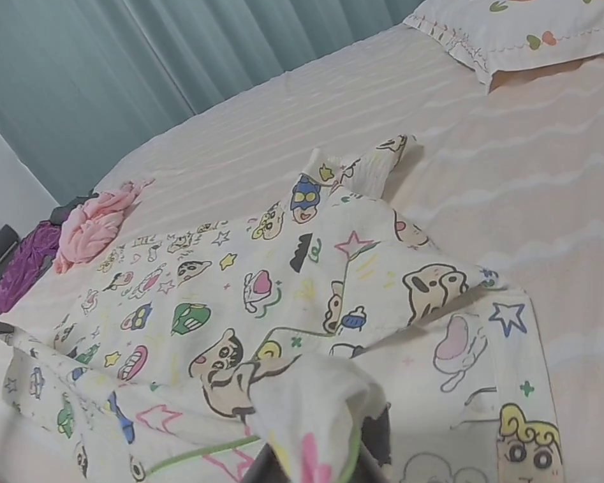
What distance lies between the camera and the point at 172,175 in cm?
80.4

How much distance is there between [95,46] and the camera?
1.503 metres

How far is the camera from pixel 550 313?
0.542ft

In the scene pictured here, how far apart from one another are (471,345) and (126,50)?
6.657ft

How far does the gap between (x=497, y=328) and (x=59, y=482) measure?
389mm

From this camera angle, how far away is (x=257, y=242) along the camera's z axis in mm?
363

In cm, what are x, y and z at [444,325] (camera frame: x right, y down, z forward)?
(8.7, 5.1, 18.9)

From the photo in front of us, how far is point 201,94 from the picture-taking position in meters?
1.665

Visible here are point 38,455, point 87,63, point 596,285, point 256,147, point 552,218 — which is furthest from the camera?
point 87,63

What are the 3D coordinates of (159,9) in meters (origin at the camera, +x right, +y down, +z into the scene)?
(-0.715, -1.163, 1.379)

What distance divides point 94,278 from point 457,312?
57.2 cm

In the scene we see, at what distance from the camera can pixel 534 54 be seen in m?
0.356

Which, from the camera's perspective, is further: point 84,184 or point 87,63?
point 84,184

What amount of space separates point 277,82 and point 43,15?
5.168 feet

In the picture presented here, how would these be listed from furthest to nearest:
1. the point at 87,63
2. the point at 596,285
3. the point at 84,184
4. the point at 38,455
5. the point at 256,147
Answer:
the point at 84,184
the point at 87,63
the point at 256,147
the point at 38,455
the point at 596,285

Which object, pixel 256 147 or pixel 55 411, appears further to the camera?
pixel 256 147

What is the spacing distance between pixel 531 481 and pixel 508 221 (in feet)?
0.598

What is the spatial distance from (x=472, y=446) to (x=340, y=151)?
385mm

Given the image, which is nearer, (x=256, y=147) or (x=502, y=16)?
(x=502, y=16)

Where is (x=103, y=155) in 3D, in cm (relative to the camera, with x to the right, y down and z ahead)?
(-133.3, -58.2, 198.1)

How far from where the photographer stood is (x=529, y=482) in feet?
0.352

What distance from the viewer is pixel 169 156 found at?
1024 millimetres

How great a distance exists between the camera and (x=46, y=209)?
92.04 inches
